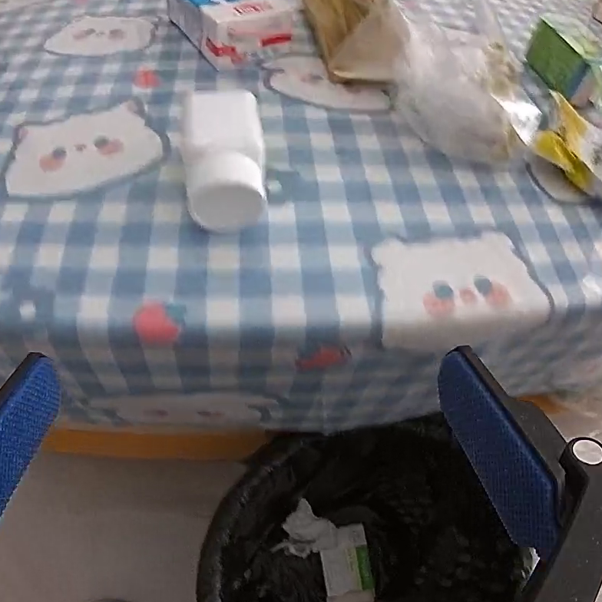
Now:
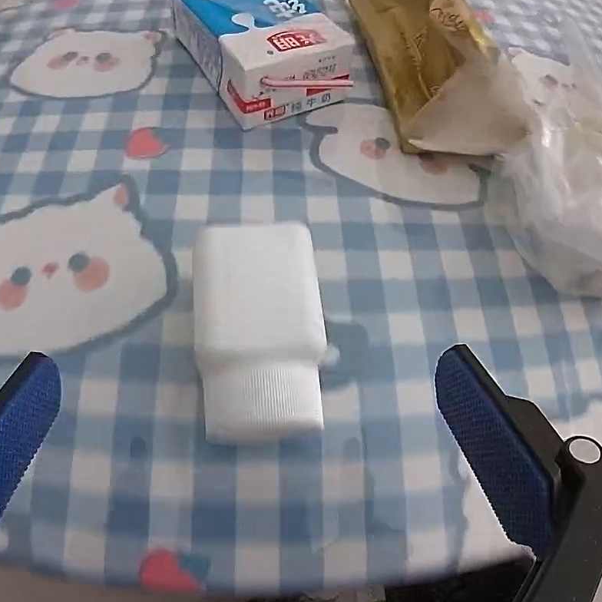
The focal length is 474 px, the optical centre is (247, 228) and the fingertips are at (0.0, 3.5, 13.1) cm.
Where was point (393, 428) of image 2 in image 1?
[319, 228]
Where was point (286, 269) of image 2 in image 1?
[239, 109]
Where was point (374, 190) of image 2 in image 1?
[308, 101]
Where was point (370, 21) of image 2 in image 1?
[314, 6]
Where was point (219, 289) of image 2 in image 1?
[195, 118]
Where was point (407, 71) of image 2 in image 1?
[336, 33]
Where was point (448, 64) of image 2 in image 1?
[358, 19]
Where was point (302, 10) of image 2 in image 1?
out of view
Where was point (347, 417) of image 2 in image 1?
[286, 220]
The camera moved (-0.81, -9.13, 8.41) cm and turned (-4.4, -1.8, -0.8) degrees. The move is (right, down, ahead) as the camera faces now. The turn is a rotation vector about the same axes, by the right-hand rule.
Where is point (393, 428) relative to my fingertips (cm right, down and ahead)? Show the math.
In image 1: (319, 228)
Lens distortion: too large to triangulate
Depth ~ 15.6 cm
Right of the camera ~ 5.3 cm
Down from the camera ~ 7.3 cm
Offset = (right, down, depth) - fingertips = (5.3, 7.3, 15.6) - (0.0, 3.5, 13.1) = (5.3, 3.8, 2.5) cm
Between the fingers? no
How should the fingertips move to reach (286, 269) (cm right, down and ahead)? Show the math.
In image 1: (239, 109)
Lens distortion: small
Corrected for the turn = (239, 109) rotated by (4.4, 1.8, 0.8) degrees = (256, 69)
Disparity in y = 69 - 269 = -200 px
Pixels from centre = 69 - 228 = -159 px
Depth = (focal length * move down - pixels from centre * move ahead) / disparity = (474 * (-9.13) - (-159) * 8.41) / (-200) = (-4327.62 - (-1337.19)) / (-200) = -2990.43 / (-200) = 15.0 cm
Right of the camera = (x - centre x) * depth / focal length = (286 - 247) * 15.0 / 474 = 1.2 cm
Down from the camera = (y - centre y) * depth / focal length = (269 - 228) * 15.0 / 474 = 1.3 cm
Offset = (right, down, depth) - fingertips = (1.2, 1.3, 15.0) - (0.0, 3.5, 13.1) = (1.2, -2.2, 1.9) cm
Between the fingers? no
